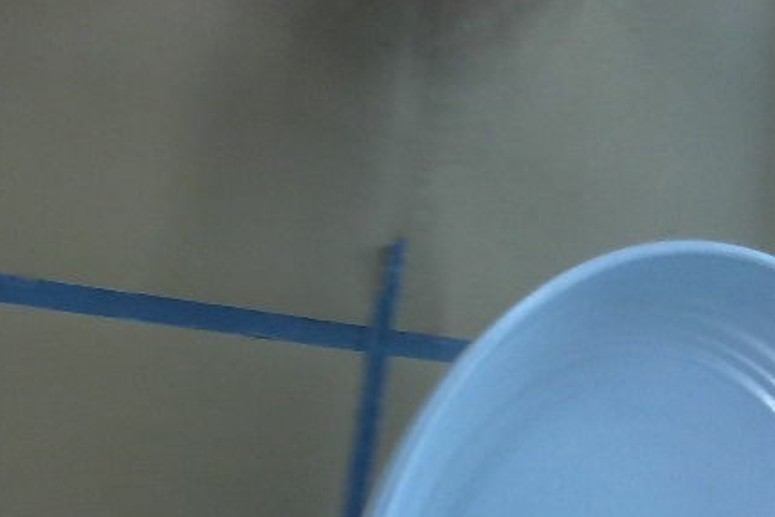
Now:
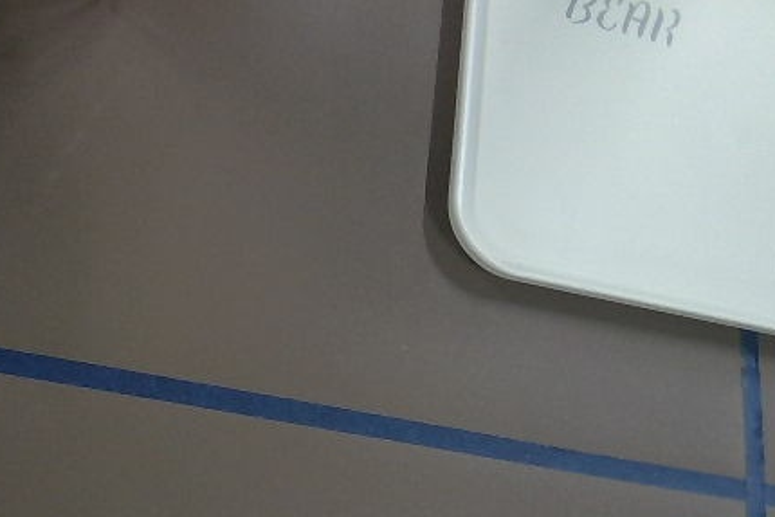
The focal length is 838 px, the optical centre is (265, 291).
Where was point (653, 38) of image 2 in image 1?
out of view
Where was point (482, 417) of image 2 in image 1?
hidden
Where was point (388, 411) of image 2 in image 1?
hidden
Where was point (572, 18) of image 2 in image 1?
out of view
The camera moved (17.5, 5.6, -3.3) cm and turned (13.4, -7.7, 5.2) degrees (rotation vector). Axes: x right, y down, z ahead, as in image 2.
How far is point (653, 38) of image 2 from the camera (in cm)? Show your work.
In image 1: out of view, so can't triangulate
Depth by eye: about 43.1 cm
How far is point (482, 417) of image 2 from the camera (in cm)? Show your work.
In image 1: hidden, so can't triangulate
Depth by eye: about 36.0 cm
